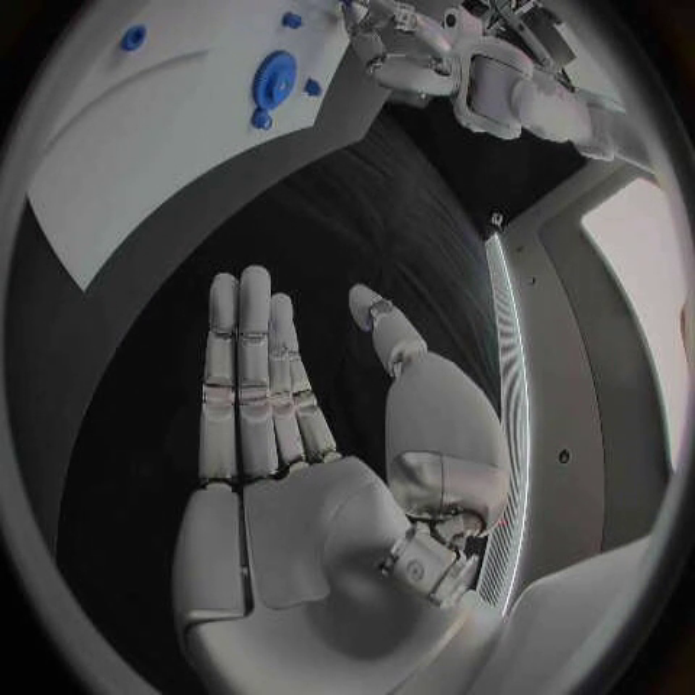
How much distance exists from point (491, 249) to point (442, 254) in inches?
73.69

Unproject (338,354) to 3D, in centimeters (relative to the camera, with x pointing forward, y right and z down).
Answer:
(65.7, -1.3, 2.0)

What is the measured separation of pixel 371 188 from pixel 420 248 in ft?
1.454

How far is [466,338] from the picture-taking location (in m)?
1.241

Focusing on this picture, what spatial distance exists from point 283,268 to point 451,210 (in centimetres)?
217.0

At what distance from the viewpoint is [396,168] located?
1344mm

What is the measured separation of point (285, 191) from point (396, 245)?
62.9 cm

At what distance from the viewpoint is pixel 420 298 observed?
1017 mm

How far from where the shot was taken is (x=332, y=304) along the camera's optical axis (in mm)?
696

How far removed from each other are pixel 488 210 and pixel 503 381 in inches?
88.29

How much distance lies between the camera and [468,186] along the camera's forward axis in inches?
83.28

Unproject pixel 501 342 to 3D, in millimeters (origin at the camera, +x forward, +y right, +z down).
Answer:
(1527, 1564, -32)

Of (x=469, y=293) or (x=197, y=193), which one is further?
(x=469, y=293)

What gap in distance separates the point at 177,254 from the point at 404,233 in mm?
1197

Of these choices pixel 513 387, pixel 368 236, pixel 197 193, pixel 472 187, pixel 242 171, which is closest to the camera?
pixel 197 193

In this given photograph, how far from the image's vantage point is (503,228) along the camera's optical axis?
87.35 inches

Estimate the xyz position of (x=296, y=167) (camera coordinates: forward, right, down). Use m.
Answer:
(0.352, -0.100, -0.315)

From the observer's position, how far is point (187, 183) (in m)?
0.139

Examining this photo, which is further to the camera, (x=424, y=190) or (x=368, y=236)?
(x=424, y=190)

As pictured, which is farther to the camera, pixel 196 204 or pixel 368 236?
pixel 368 236

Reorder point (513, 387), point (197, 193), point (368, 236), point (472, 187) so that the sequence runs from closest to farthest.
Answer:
point (197, 193)
point (368, 236)
point (513, 387)
point (472, 187)

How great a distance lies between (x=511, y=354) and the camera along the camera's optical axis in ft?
4.599

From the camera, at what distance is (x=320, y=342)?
24.97 inches
